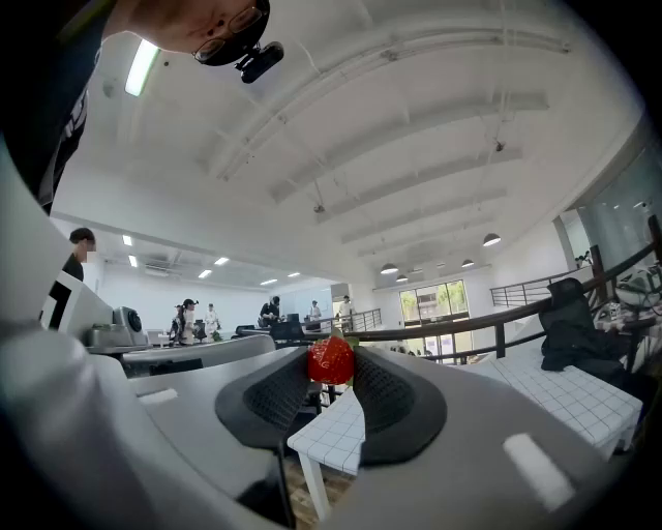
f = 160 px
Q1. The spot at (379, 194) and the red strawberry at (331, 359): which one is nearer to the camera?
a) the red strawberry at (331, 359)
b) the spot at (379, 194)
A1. a) the red strawberry at (331, 359)

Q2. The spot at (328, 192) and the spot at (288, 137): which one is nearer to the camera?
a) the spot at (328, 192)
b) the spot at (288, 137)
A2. b) the spot at (288, 137)

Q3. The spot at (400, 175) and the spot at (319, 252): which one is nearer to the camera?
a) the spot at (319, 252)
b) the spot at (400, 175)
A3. b) the spot at (400, 175)

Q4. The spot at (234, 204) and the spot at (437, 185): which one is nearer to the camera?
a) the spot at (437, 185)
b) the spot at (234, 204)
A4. b) the spot at (234, 204)

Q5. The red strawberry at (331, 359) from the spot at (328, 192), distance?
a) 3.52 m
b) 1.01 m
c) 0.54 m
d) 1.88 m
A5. a) 3.52 m

